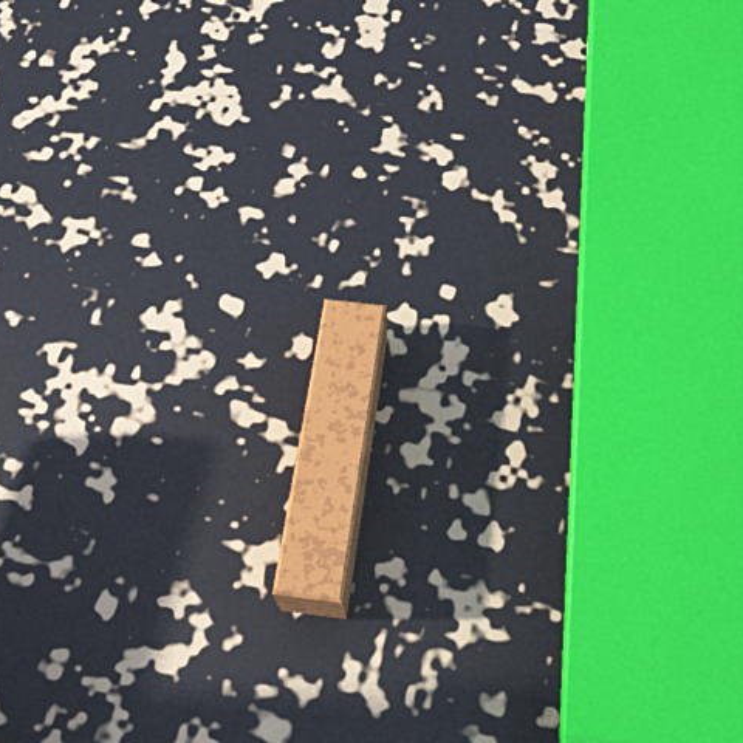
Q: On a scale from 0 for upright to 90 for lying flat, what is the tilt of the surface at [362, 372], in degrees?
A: 90
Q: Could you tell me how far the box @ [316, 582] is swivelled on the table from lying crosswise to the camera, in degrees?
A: 82
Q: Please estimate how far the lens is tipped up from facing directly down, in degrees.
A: 25
